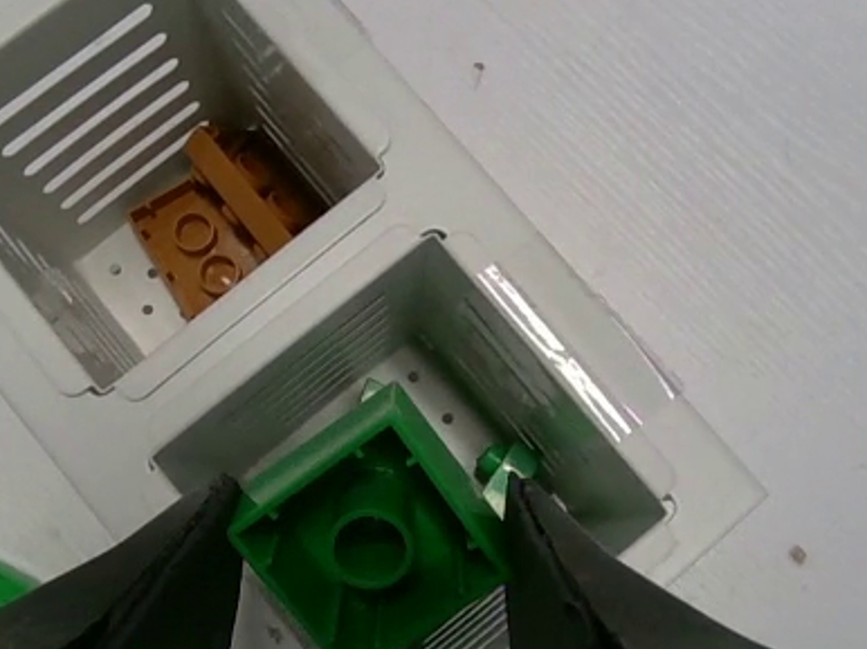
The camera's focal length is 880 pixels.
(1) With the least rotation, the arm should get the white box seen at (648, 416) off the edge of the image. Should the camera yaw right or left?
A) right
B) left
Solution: B
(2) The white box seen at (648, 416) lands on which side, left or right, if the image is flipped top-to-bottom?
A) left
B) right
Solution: B
